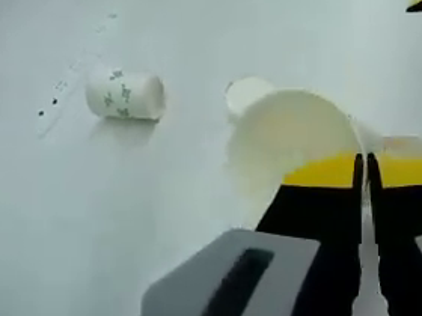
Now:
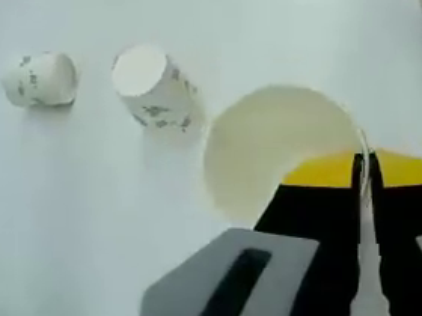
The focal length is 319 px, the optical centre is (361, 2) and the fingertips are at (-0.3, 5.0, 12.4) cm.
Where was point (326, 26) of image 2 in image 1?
[396, 71]
